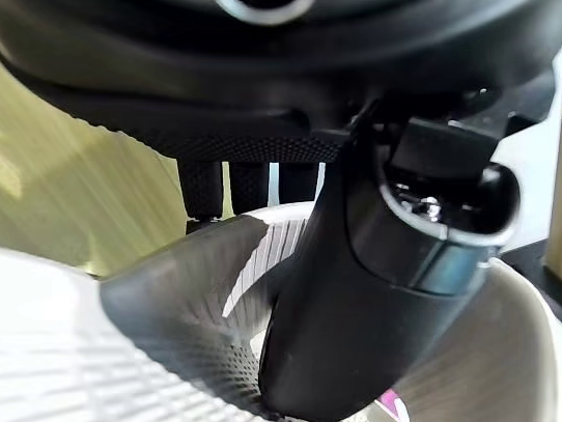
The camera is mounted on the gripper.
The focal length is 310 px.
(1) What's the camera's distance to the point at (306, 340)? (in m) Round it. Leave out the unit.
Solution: 0.07
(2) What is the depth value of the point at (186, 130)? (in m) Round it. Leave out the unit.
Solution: 0.07
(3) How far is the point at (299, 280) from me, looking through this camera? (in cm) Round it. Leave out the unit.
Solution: 7
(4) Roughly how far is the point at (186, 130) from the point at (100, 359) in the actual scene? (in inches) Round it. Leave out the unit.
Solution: 2
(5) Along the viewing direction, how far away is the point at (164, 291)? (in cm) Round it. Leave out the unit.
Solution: 9
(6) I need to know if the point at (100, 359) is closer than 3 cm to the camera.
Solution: No.
